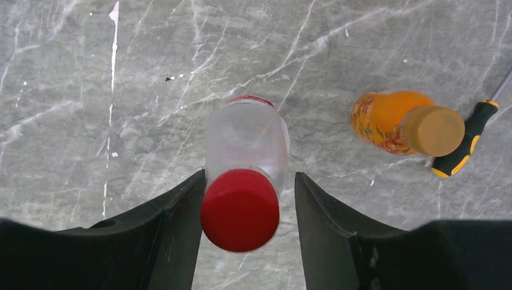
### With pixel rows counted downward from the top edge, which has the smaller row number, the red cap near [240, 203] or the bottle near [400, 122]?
the bottle

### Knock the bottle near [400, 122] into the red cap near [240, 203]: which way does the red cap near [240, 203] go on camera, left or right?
left

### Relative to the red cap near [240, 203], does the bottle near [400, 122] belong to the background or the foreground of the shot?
the background

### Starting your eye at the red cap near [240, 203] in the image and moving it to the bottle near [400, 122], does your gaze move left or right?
right

